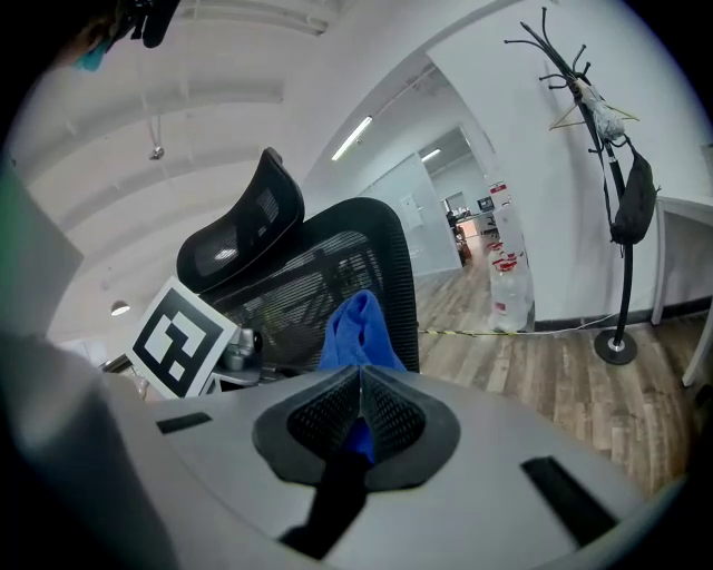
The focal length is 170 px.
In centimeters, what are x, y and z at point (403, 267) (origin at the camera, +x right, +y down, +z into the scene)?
(4.6, -1.8, 17.7)

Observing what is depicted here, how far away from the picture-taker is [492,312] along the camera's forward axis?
1.16 metres

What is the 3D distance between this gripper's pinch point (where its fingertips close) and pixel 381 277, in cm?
11.0

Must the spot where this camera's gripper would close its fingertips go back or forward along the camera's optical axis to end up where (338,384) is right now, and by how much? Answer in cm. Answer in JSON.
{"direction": "back", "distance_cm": 2.4}

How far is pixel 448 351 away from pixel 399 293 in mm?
1323

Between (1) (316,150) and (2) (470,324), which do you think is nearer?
(2) (470,324)

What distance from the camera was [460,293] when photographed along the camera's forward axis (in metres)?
2.03

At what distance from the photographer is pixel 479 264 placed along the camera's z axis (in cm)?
268.7

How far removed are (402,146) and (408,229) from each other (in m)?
1.69

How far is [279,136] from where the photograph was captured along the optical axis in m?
2.03

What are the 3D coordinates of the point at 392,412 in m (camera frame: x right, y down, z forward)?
(0.016, 0.064, 0.072)

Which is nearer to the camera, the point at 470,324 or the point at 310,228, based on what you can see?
the point at 310,228

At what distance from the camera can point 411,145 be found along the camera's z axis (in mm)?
2550

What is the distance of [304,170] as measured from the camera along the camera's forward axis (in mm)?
1929

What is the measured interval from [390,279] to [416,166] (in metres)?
3.56

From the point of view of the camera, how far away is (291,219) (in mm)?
201

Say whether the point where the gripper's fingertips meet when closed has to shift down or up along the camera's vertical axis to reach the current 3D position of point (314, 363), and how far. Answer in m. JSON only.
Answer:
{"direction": "down", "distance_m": 0.068}

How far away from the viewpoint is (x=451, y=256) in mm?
2997

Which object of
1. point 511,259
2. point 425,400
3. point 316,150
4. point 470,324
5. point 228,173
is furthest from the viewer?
point 228,173

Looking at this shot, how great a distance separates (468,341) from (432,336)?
1.116ft

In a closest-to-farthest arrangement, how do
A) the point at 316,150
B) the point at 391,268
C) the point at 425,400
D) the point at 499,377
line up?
the point at 425,400
the point at 391,268
the point at 499,377
the point at 316,150

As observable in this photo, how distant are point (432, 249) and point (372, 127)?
2.57 meters

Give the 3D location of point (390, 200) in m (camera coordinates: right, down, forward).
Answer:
(0.642, -1.850, 3.459)

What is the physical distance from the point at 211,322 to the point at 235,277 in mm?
218

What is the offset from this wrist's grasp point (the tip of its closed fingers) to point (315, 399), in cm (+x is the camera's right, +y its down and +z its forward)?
(-1.4, -0.1, -4.0)

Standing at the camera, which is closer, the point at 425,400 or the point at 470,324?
the point at 425,400

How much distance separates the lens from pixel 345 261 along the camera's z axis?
0.22 meters
